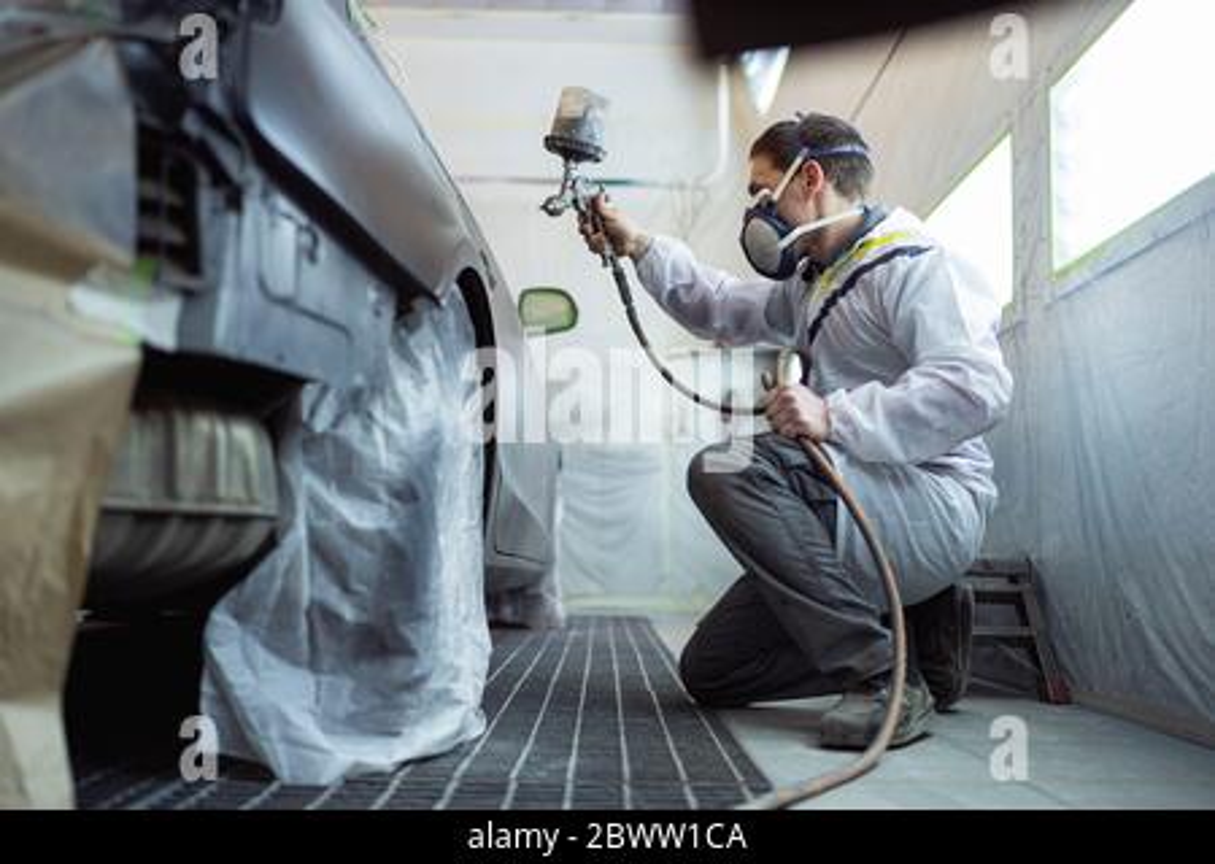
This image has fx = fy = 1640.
[INFO] measured depth of the respirator mask at pixel (776,228): 2.83 m.
[INFO] the grey trousers at pixel (778,571) z-depth: 2.65 m.
[INFO] farther item, the shoe at pixel (943,641) vs the plastic sheeting cover at pixel (365,573): The shoe.
[INFO] camera depth of point (333,468): 2.19 m.
[INFO] depth reading for point (1092,476): 2.98 m.
[INFO] farther object (point (417,679) | point (1210,79)): Point (1210,79).
